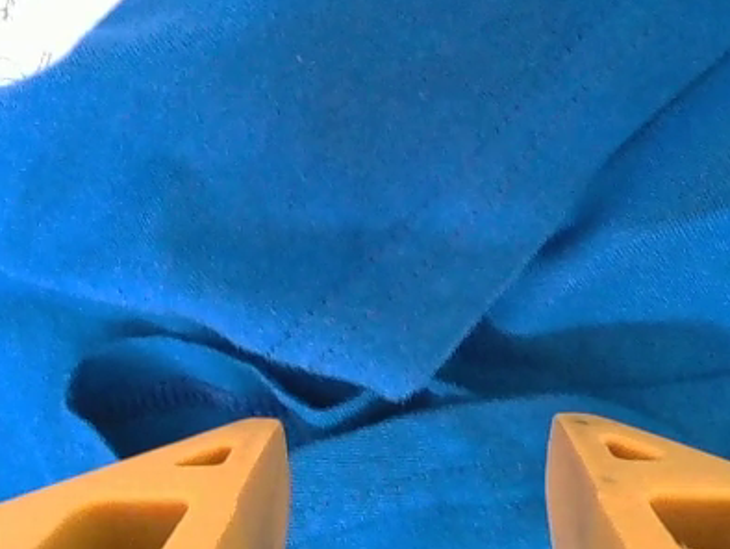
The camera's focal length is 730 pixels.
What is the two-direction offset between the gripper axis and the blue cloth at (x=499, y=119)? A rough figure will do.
right: 1 centimeter, up: 3 centimeters
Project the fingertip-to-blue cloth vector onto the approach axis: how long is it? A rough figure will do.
4 centimeters
